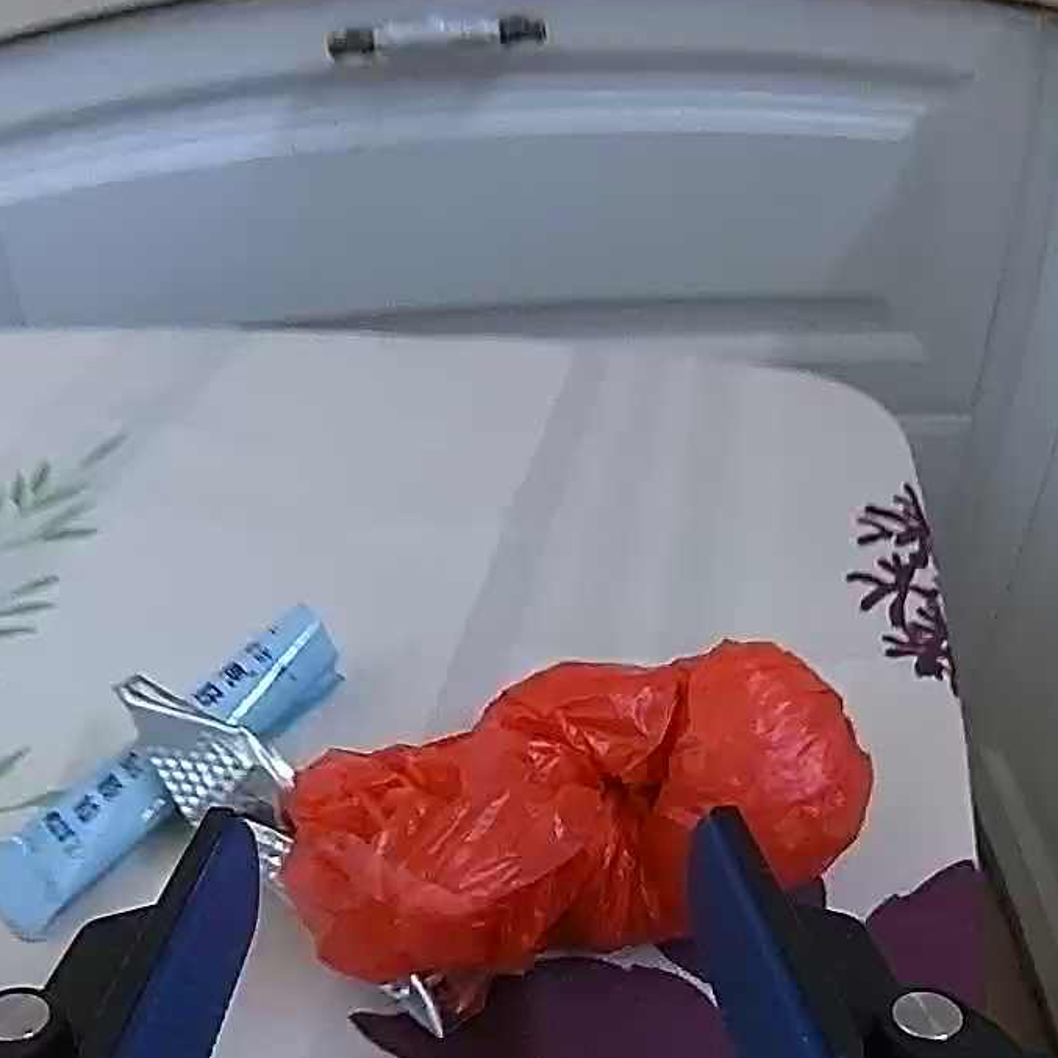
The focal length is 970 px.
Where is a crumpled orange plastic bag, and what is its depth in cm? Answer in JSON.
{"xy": [583, 802], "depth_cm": 13.2}
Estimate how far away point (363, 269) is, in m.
0.565
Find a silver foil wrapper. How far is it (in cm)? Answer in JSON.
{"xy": [208, 755], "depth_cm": 15.7}
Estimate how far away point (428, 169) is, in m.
0.527
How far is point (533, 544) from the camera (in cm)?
23.8
